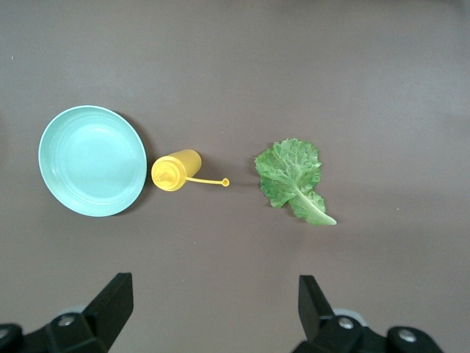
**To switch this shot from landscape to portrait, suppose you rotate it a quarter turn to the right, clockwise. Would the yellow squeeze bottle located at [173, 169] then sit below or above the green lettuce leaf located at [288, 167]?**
above

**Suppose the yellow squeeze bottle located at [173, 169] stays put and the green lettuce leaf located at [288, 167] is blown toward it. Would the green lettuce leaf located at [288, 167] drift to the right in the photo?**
no

